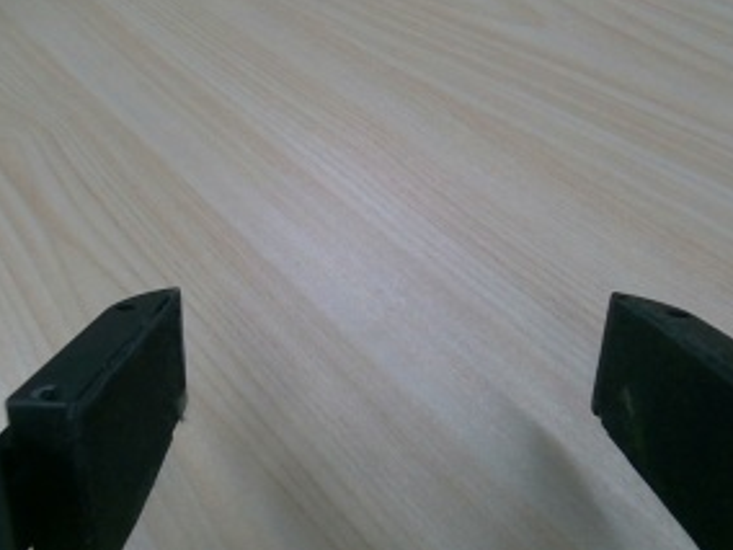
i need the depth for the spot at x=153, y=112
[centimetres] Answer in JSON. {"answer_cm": 18.4}
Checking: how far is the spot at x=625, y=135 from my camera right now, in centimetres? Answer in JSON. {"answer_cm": 16.5}
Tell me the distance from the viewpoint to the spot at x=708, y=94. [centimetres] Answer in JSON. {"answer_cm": 17.2}
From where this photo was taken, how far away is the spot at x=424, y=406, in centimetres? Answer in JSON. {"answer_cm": 12.2}
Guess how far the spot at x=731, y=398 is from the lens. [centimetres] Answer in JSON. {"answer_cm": 6.9}
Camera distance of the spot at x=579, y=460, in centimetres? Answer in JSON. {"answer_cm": 11.4}
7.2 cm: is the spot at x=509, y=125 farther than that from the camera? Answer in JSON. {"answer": true}
